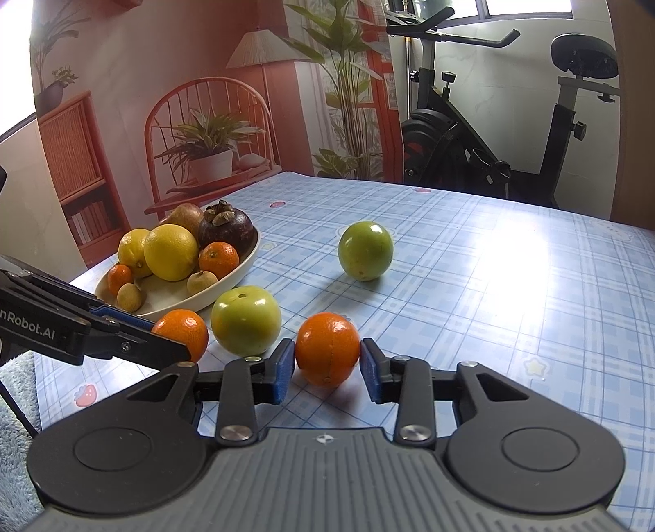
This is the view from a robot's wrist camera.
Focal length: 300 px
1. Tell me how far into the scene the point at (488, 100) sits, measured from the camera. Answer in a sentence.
The camera is separated from the point at (488, 100) by 1034 millimetres.
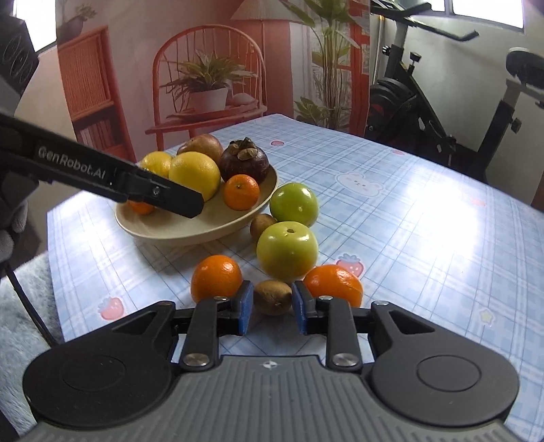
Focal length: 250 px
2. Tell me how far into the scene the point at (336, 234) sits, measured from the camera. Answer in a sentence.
The camera is separated from the point at (336, 234) by 243 millimetres.
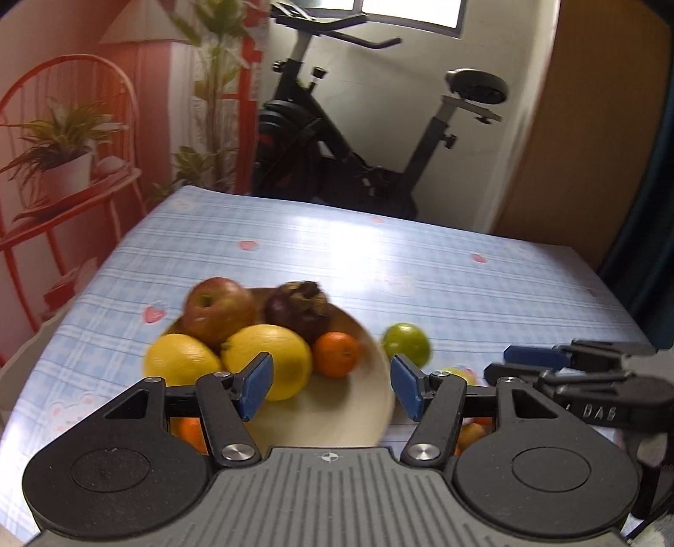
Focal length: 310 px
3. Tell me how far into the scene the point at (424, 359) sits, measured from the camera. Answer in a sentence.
The camera is separated from the point at (424, 359) by 263 millimetres.
